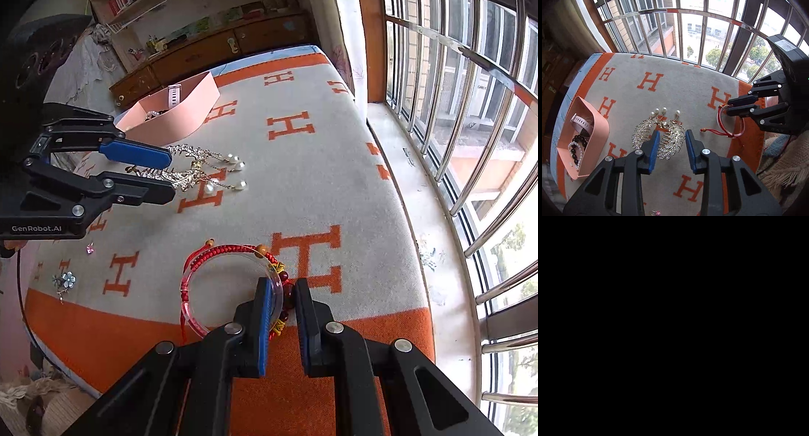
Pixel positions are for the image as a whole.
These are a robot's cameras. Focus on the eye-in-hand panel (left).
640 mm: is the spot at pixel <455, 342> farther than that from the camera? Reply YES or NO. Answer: NO
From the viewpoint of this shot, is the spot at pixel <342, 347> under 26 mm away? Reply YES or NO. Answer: NO
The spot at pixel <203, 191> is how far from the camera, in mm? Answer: Roughly 208 mm
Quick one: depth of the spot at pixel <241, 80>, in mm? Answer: Roughly 361 mm
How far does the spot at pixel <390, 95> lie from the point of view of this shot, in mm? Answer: Roughly 774 mm
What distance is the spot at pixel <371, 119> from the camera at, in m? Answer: Roughly 0.792 m
